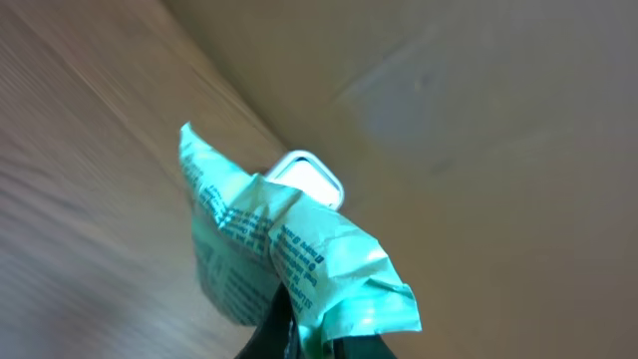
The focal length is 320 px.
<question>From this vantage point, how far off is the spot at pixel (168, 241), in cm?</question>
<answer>34.5 centimetres or so.</answer>
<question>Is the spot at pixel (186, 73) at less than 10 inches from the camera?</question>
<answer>No.</answer>
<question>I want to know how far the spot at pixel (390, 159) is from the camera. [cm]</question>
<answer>It's about 42.7 centimetres away.</answer>
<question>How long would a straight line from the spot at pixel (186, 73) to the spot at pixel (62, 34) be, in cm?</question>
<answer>They're about 13.5 centimetres apart.</answer>
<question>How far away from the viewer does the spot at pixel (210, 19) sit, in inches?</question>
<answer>It's about 17.7 inches away.</answer>
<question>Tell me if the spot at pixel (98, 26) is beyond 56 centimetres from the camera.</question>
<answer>No.</answer>
